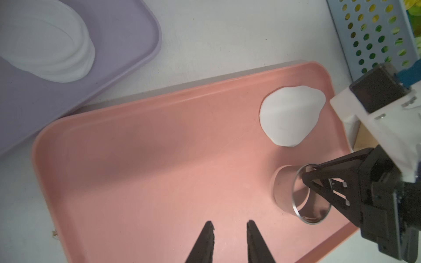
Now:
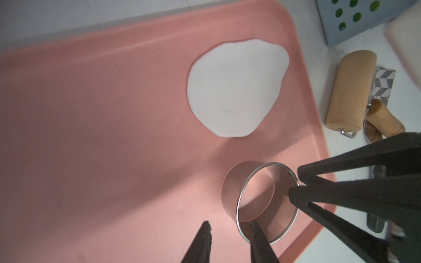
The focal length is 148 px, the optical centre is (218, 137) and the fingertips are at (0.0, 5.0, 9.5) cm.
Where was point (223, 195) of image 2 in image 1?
[275, 186]
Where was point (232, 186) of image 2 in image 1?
[283, 180]
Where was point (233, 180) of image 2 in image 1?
[283, 176]
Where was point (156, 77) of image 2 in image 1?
[243, 104]
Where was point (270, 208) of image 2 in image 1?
[310, 198]
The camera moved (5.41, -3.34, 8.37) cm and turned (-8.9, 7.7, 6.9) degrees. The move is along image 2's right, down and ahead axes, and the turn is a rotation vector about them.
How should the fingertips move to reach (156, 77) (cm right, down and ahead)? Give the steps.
Match in image 1: (243, 104)
Lens distortion: small
Corrected for the turn = (243, 104) rotated by (8.9, -7.7, -6.9) degrees = (218, 78)
Parallax in x = 218 - 156 = 62 px
Pixels from centre = 218 - 218 = 0 px
Depth = (focal length · move right - pixels from centre · move ahead) / parallax = (148 · 5.41 - 0 · 8.37) / 62 = (800.68 - 0) / 62 = 800.68 / 62 = 12.9 cm
Right of the camera ≈ -5.4 cm
Down from the camera ≈ -4.9 cm
From the fingertips = (right, down, depth) - fingertips = (-5.4, -4.9, 12.9) - (0.0, 5.0, 9.5) = (-5.4, -9.9, 3.4) cm
Would closing now pinch that exact spot? no
